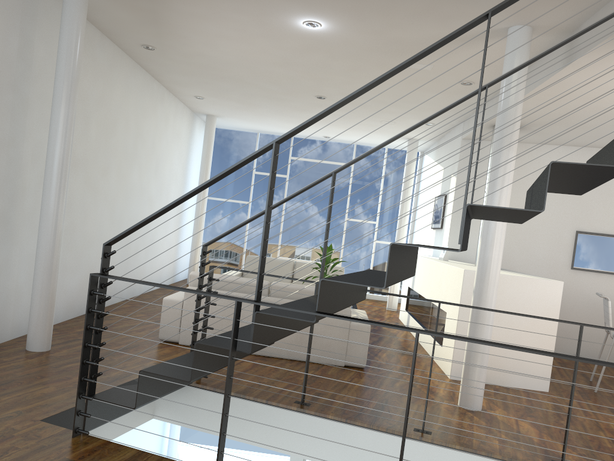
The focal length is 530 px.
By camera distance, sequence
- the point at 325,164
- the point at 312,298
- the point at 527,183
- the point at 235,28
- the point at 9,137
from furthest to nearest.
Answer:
the point at 325,164 → the point at 527,183 → the point at 235,28 → the point at 9,137 → the point at 312,298

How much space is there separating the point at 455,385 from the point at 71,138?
3162 millimetres

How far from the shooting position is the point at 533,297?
4.01 m

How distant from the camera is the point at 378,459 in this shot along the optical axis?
9.34 ft

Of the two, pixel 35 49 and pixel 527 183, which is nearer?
pixel 35 49

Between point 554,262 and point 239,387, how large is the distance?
3941 mm

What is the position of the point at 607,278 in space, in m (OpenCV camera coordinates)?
(3.10, 0.35, 5.49)

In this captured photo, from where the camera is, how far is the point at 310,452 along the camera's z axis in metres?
2.96

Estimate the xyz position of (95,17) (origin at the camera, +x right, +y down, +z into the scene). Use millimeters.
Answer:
(-1616, -1732, 4054)

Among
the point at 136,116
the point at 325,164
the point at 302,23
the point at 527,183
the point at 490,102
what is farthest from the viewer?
the point at 325,164

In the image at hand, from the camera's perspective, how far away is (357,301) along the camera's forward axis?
266cm

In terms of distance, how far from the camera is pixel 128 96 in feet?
16.8

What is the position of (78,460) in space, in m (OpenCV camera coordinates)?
(-0.90, 0.84, 2.08)

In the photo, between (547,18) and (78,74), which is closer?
(547,18)

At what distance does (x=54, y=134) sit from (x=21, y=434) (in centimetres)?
193

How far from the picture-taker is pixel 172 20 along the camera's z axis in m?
3.92

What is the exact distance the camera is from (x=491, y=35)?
3.48 meters

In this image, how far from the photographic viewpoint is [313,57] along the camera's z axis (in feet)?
14.4

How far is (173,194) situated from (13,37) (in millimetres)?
3751

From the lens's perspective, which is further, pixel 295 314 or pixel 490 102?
pixel 490 102

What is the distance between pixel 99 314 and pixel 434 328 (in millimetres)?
3234

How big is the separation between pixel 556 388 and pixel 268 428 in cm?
247

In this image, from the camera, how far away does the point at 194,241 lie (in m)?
7.51
